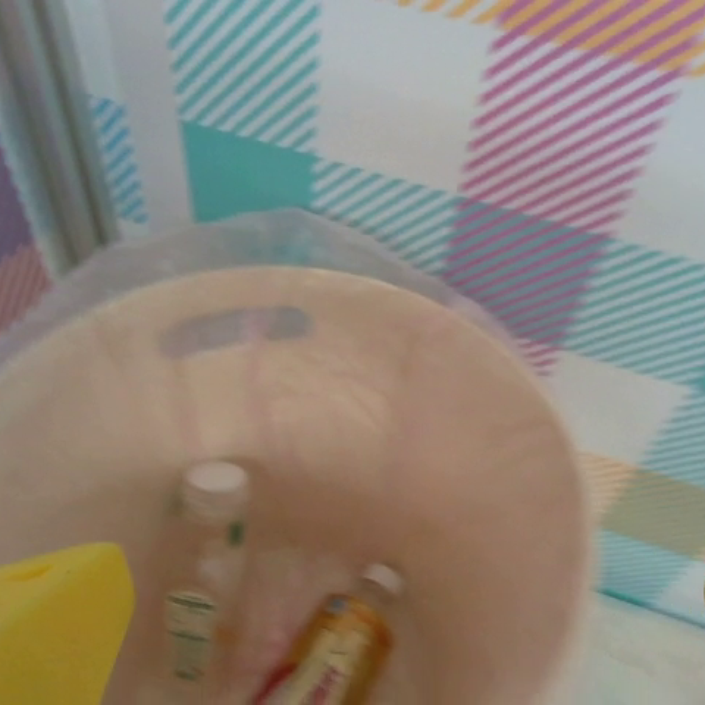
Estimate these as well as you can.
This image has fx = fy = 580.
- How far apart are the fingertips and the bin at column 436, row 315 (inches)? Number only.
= 9.4
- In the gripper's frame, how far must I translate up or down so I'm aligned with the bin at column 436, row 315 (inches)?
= down by 2.0
